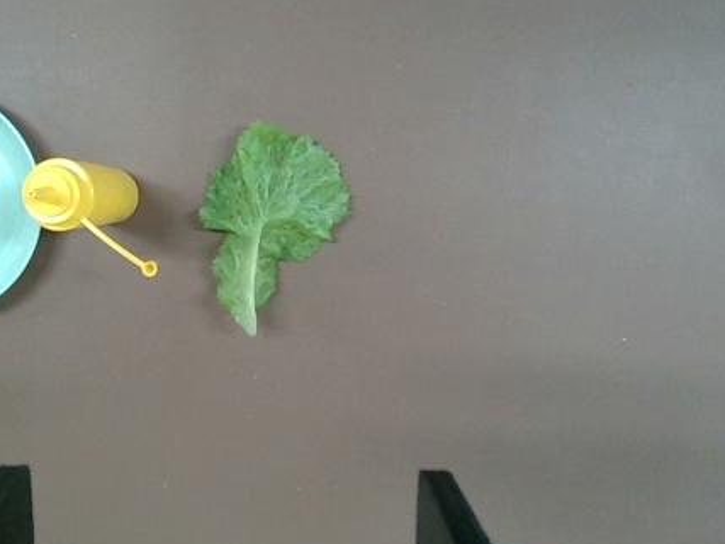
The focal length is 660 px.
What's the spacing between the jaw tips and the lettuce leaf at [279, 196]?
The lettuce leaf at [279, 196] is located 40.1 cm from the end effector's fingertips.
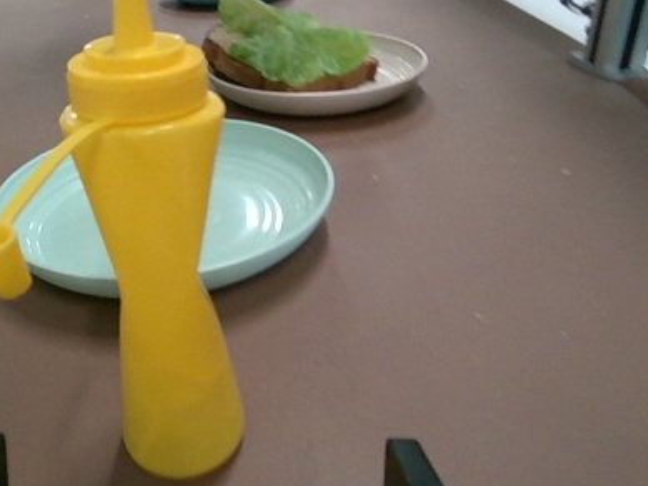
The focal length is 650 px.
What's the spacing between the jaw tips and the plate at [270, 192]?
The plate at [270, 192] is located 25.2 cm from the end effector's fingertips.
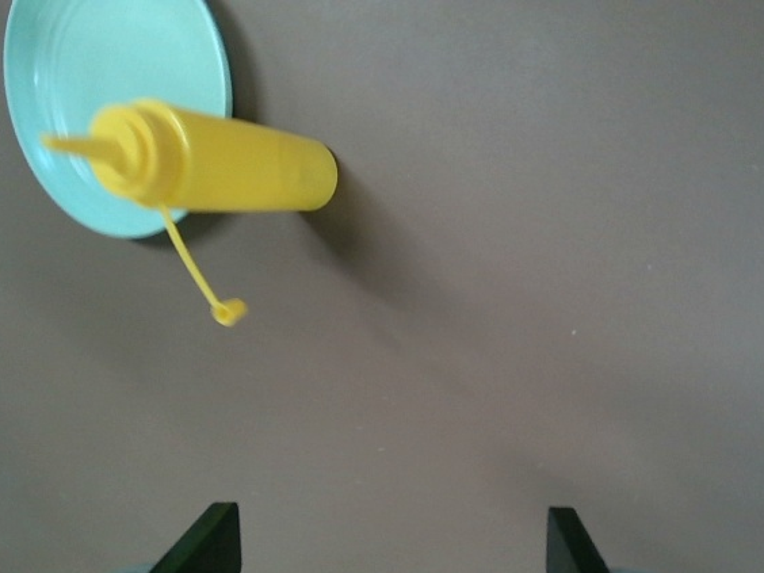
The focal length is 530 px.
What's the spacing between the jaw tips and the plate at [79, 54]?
The plate at [79, 54] is located 42.5 cm from the end effector's fingertips.
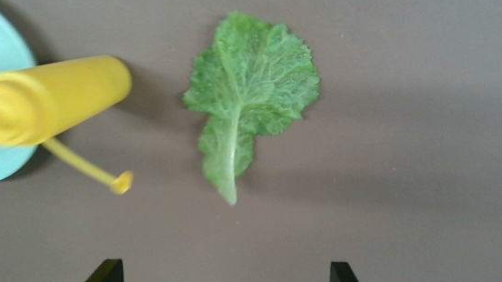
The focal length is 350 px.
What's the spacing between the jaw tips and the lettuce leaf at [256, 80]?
The lettuce leaf at [256, 80] is located 19.7 cm from the end effector's fingertips.
